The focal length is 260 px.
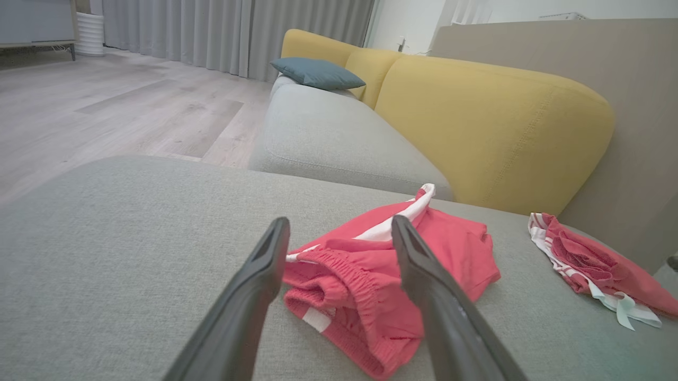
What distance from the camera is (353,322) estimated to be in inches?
7.97

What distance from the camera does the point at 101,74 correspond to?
6.300 ft

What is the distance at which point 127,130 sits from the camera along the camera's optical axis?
124.4cm

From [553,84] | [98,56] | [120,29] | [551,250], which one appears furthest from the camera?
[120,29]

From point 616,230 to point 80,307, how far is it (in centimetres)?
102.6

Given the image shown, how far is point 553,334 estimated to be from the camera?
0.265 metres

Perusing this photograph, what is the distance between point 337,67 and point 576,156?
151.7 centimetres

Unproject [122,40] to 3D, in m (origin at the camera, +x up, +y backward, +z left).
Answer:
(1.947, -2.955, 2.593)

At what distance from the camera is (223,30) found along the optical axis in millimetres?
3083

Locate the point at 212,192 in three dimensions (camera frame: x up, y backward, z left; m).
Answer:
(0.013, -0.345, 0.169)

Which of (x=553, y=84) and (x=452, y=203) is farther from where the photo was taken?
(x=553, y=84)

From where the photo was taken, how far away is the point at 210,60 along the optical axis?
10.523 feet

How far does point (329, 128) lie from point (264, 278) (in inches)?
29.97

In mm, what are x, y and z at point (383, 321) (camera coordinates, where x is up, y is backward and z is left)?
(-90, -193, -34)

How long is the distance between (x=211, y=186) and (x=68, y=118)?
1.474 m

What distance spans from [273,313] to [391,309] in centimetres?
9.6

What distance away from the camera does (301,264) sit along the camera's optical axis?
0.210m

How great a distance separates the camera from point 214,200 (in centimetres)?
32.7

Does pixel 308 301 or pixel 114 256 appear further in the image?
pixel 114 256

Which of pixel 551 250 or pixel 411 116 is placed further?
pixel 411 116

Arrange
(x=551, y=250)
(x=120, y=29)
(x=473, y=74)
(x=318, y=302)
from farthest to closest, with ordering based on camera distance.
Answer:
(x=120, y=29)
(x=473, y=74)
(x=551, y=250)
(x=318, y=302)

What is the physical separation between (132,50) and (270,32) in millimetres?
1689

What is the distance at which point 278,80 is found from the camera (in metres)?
1.776
